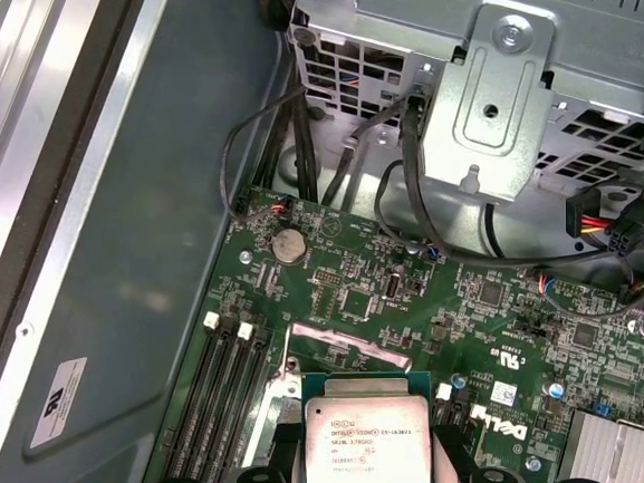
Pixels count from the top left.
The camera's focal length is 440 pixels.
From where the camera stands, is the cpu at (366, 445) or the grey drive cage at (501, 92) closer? Looks like the cpu.
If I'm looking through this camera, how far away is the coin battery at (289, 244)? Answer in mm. Somewhere near 265 mm.
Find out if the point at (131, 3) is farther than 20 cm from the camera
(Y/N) N
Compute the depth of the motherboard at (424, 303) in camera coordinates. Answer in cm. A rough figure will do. 26 cm from the camera.
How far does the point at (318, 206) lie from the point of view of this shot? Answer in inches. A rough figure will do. Approximately 11 in.
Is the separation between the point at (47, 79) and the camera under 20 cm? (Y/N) N
